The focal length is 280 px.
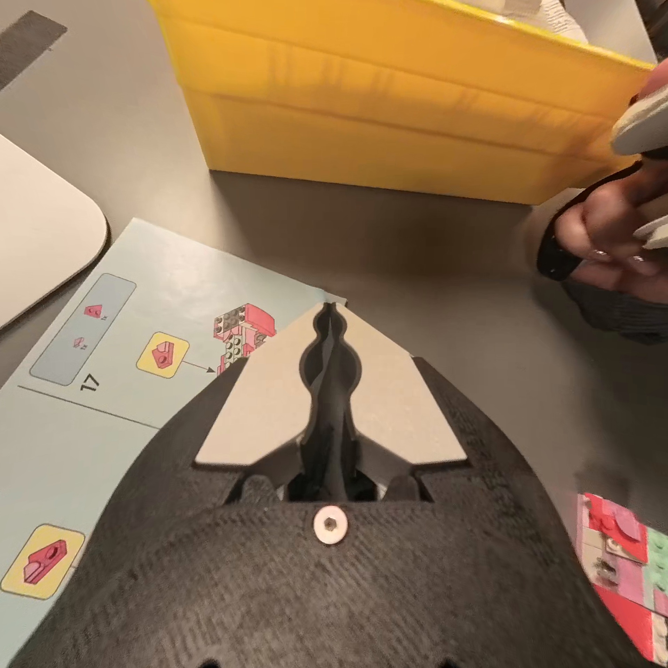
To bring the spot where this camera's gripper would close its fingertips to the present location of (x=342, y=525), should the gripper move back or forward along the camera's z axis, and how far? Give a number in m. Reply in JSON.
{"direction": "back", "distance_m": 0.101}

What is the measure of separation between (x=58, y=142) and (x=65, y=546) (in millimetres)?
201

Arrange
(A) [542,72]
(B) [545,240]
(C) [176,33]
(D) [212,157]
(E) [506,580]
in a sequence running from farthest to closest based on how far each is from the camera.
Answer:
(B) [545,240]
(D) [212,157]
(A) [542,72]
(C) [176,33]
(E) [506,580]

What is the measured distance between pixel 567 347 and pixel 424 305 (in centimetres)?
11.3

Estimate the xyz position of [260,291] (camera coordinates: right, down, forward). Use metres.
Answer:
(-0.041, -0.024, 0.157)

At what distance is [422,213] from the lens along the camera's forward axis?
0.685 feet

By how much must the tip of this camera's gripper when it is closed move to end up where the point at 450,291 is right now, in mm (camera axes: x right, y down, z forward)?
(79, -14, 39)

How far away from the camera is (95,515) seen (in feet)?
0.357

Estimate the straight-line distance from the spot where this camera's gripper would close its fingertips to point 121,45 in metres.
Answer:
0.236

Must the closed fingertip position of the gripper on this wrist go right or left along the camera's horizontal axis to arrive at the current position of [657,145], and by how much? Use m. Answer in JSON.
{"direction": "right", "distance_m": 0.140}

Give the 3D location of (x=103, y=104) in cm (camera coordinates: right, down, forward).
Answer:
(-14.2, -14.2, 17.3)

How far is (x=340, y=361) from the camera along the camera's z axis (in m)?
0.155

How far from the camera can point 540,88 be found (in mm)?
138

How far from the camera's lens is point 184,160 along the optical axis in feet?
0.570

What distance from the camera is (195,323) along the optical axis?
143 millimetres

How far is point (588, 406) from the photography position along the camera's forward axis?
0.188m

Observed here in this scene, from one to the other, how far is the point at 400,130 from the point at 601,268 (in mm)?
157

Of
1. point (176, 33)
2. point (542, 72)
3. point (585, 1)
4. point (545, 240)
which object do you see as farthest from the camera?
point (585, 1)

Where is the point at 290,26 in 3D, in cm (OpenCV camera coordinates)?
(-1.7, -11.8, 10.7)

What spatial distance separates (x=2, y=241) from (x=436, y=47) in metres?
0.212

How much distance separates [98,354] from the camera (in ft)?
0.419

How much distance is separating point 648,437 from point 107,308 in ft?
1.114

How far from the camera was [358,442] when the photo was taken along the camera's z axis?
0.071 m

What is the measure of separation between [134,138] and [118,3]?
5.09 inches

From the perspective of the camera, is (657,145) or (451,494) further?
(657,145)

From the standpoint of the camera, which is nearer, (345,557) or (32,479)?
(345,557)
